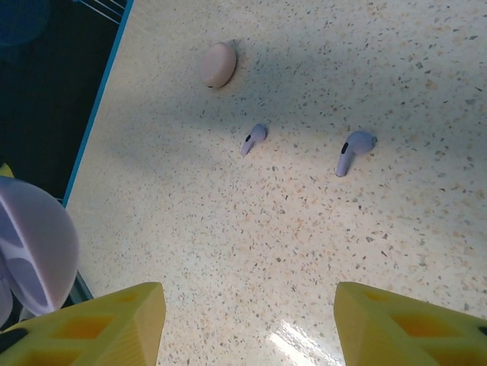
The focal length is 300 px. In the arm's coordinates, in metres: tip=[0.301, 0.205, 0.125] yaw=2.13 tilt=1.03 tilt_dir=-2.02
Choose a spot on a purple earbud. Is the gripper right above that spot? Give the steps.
Purple earbud: at (361, 141)
Where the gripper would land: (380, 294)
Gap right in the image ≈ 0.007 m (measured in the arm's xy plane; from this camera angle, the point appears left of the landing spot)
Gap up in the image ≈ 0.092 m
Image right, in the arm's axes = (cos(yaw), sin(yaw)) = (cos(2.13), sin(2.13)) = (-0.531, 0.848)
Image up, in the arm's axes = (-sin(yaw), cos(yaw)) = (-0.848, -0.531)
Move = gap right · image right + gap up · image up = 0.007 · (-0.531, 0.848) + 0.092 · (-0.848, -0.531) = (-0.082, -0.043) m
New position = tip + move = (0.301, 0.205) + (-0.082, -0.043) = (0.219, 0.162) m
Distance to move = √((-0.082)² + (-0.043)²) = 0.093 m
Lined up (within 0.02 m)? 0.093 ≥ 0.02, so no
